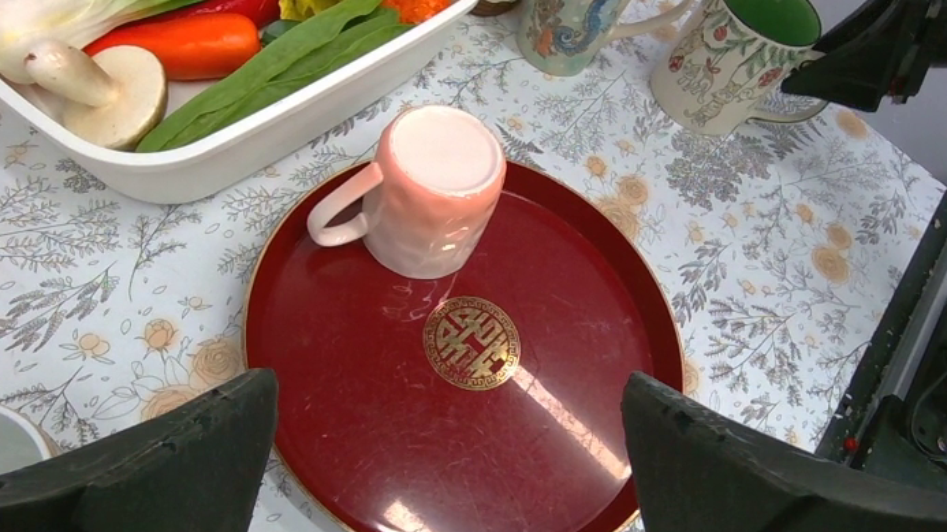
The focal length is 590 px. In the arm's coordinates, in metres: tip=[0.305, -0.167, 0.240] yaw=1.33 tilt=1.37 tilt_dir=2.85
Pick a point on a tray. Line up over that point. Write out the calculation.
Tray: pixel (461, 461)
Going straight down, the gripper lands at: (358, 518)
Gap right in the picture ≈ 0.062 m
Gap up in the picture ≈ 0.037 m
Picture right, in the arm's axes = (cos(yaw), sin(yaw)) = (cos(1.33), sin(1.33)) = (0.238, 0.971)
Picture up, in the arm's axes = (-sin(yaw), cos(yaw)) = (-0.971, 0.238)
Move = gap right * picture right + gap up * picture up = 0.062 * (0.238, 0.971) + 0.037 * (-0.971, 0.238) = (-0.021, 0.069) m
Target = tip + move = (0.305, -0.167) + (-0.021, 0.069) = (0.284, -0.098) m
Length of the move = sqrt((-0.021)^2 + 0.069^2) = 0.072 m
Lined up before moving (within 0.02 m)? 0.072 >= 0.02, so no
